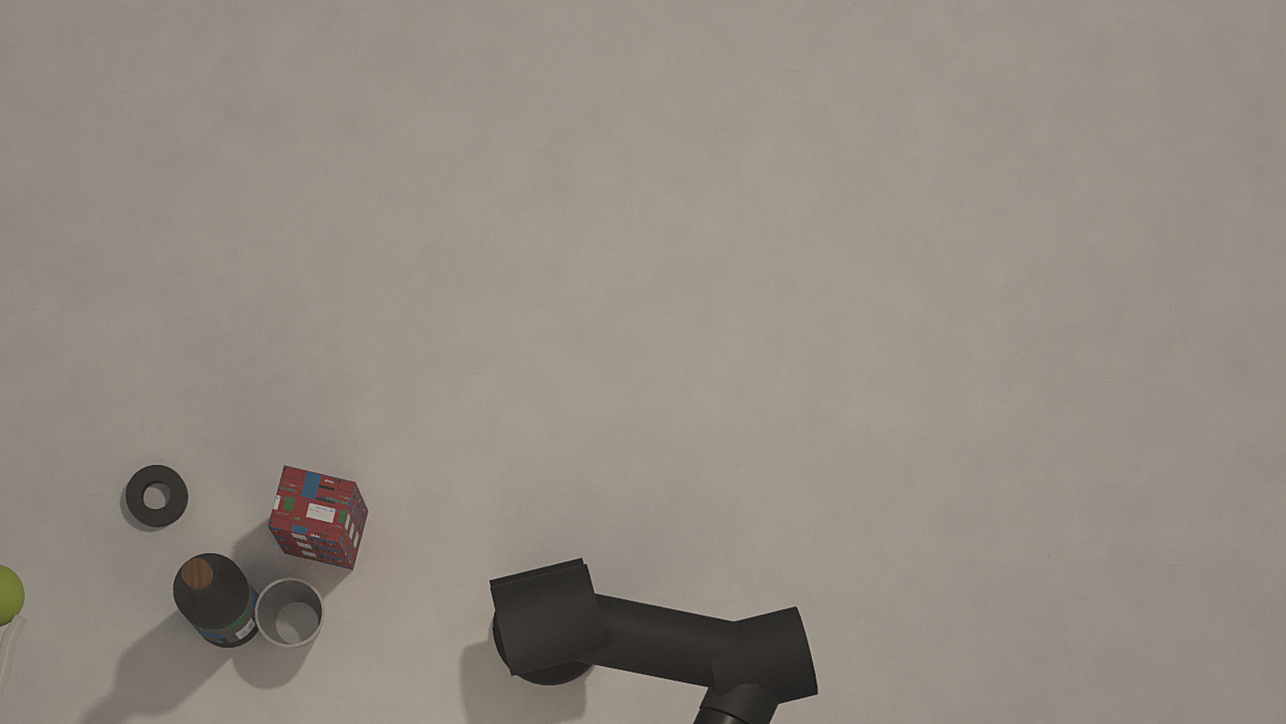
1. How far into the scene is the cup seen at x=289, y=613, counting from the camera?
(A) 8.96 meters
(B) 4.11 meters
B
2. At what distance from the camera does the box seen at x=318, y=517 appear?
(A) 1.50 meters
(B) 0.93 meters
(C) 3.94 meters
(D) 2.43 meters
C
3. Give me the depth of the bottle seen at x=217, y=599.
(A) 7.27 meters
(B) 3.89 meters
B
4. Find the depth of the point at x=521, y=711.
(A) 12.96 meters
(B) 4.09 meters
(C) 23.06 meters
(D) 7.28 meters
B
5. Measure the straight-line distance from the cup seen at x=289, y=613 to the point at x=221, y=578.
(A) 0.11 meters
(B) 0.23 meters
B
